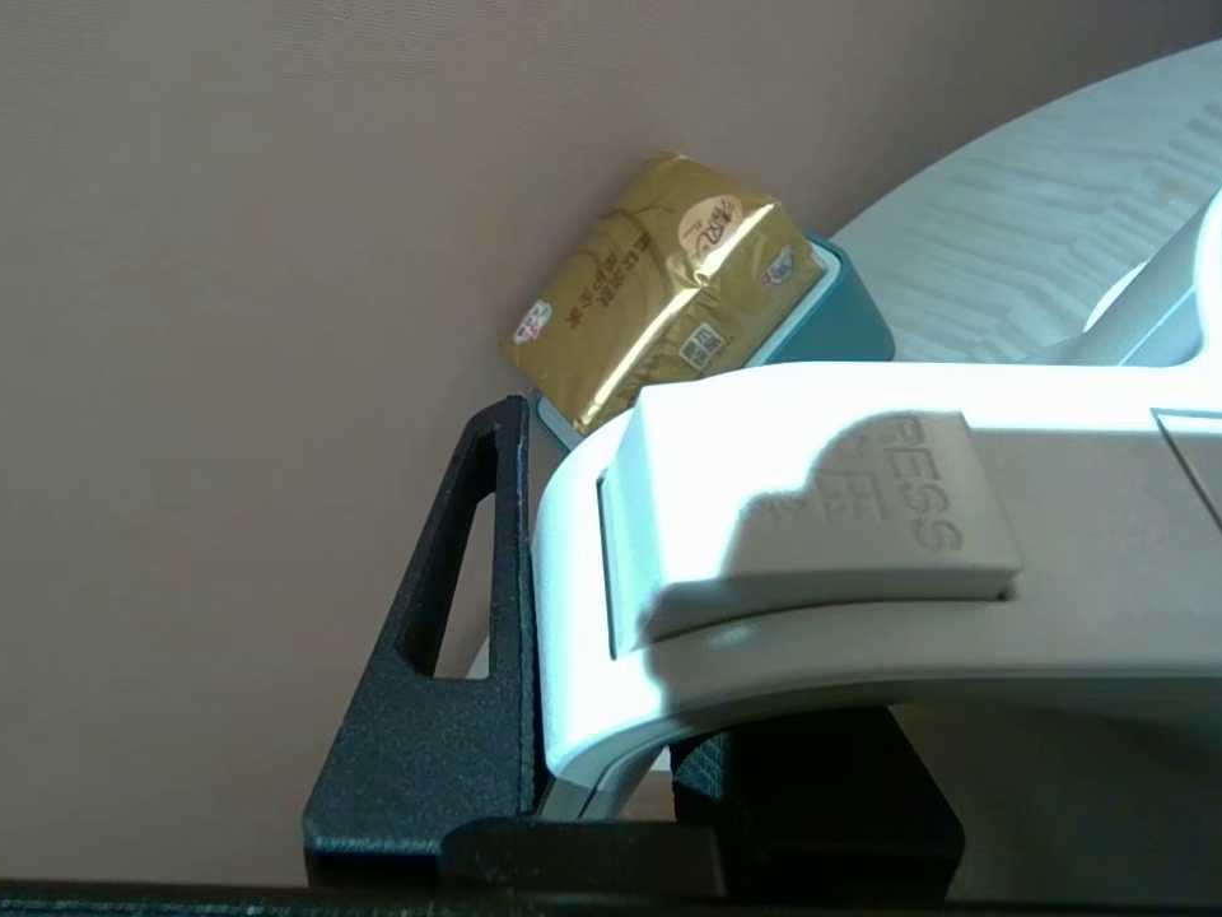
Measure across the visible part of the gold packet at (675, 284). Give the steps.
Actual size ≈ 14.4 cm
Opposite edges: (561, 413), (758, 192)
Apparent size = sqrt((758 - 561)^2 + (413 - 192)^2) = 296 px
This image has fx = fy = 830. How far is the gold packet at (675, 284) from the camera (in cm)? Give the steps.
Distance = focal length * actual size / apparent size = 830 * 14.4 / 296 = 40.4 cm
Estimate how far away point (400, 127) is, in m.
0.38
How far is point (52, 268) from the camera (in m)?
0.34
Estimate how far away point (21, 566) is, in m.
0.41
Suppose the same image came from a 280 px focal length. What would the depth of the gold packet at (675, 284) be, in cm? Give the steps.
Distance = focal length * actual size / apparent size = 280 * 14.4 / 296 = 13.6 cm
